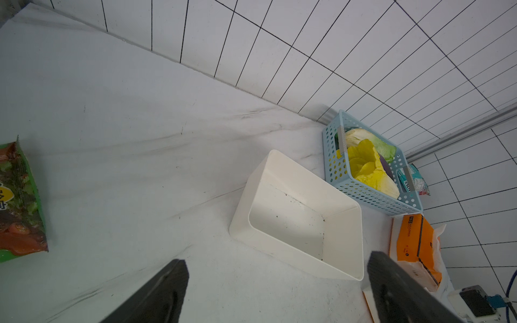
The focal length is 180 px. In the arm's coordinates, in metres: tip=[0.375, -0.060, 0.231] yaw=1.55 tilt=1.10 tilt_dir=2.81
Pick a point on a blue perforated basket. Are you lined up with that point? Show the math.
Blue perforated basket: pixel (338, 176)
Going straight down, the gripper lands at: (190, 275)
Gap right in the picture ≈ 0.284 m
Gap up in the picture ≈ 0.189 m
Picture right, in the arm's axes = (cos(yaw), sin(yaw)) = (cos(1.55), sin(1.55)) = (0.021, 1.000)
Picture up, in the arm's axes = (-sin(yaw), cos(yaw)) = (-1.000, 0.021)
Move = gap right × picture right + gap up × picture up = 0.284 × (0.021, 1.000) + 0.189 × (-1.000, 0.021) = (-0.183, 0.288) m
New position = tip + move = (0.375, -0.060) + (-0.183, 0.288) = (0.192, 0.228) m
Distance to move = √((-0.183)² + 0.288²) = 0.341 m
Lined up (within 0.02 m)? 0.341 ≥ 0.02, so no
